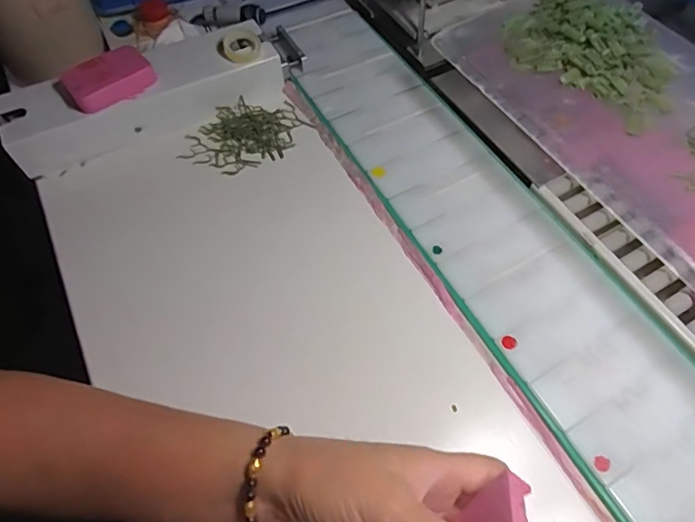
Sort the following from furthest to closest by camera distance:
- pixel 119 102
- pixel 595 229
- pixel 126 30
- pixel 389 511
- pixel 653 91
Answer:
pixel 126 30 → pixel 119 102 → pixel 595 229 → pixel 653 91 → pixel 389 511

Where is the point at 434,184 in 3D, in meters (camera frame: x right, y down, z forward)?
(0.081, -0.071, 0.457)

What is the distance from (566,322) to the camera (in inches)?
14.94

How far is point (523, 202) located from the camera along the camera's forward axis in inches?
17.43

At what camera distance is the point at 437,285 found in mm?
407

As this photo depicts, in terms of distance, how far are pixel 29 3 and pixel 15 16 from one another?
3.8 centimetres

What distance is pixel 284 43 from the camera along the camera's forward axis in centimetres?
56.3

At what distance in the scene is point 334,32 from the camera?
585 millimetres

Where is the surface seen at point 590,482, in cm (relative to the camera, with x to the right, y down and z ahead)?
(15.8, 14.3, 32.6)

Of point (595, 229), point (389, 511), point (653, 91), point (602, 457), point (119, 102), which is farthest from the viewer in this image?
point (119, 102)

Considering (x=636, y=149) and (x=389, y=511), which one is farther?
(x=636, y=149)

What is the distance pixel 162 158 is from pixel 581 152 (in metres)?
0.39

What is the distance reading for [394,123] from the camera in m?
0.50

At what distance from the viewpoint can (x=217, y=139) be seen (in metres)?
0.51

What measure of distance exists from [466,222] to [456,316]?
8.3 cm

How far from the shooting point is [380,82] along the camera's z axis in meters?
0.53

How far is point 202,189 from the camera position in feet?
1.66

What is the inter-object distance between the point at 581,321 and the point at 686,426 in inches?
3.71

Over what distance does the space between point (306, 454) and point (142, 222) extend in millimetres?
341

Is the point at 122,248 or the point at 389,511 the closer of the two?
the point at 389,511

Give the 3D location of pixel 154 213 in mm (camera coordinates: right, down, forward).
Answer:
(-190, -48, 515)

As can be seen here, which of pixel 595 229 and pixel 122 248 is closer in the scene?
pixel 595 229
